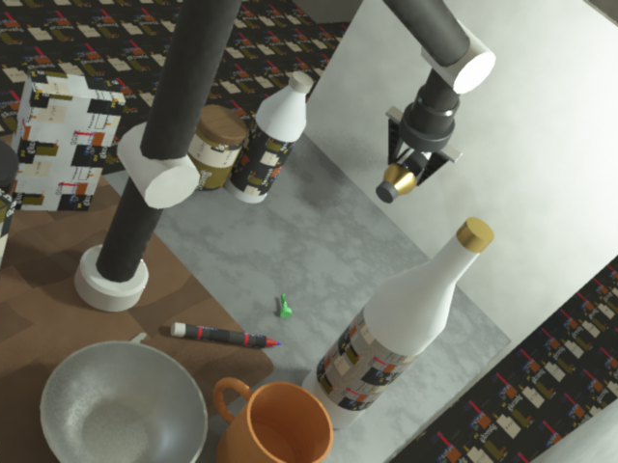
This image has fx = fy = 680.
How far apart, point to point, are the mug at (274, 425) and the bottle at (402, 175)?
1) 23.3 centimeters 2) 39.7 centimeters
2
I need the actual distance from pixel (153, 136) to pixel (170, 299), not the on-screen one.
1) 112.4 centimeters 2) 53.2 centimeters 3) 25.2 centimeters 4) 237.5 centimeters
3
distance from camera to the bottle at (402, 175)?
1) 65.5 centimeters 2) 94.5 centimeters
2
Pixel (170, 299) is how far from the camera?
1) 79.6 centimeters 2) 116.4 centimeters
1
How much larger is the depth of pixel (542, 177) than that of the mug at (274, 425)?
1) 4.8 centimeters 2) 2.2 centimeters 3) 21.8 centimeters 4) 10.2 centimeters
3
What is the depth value of pixel (153, 136)?
1) 28.9 centimeters 2) 60.7 centimeters 3) 268.7 centimeters 4) 127.7 centimeters
2
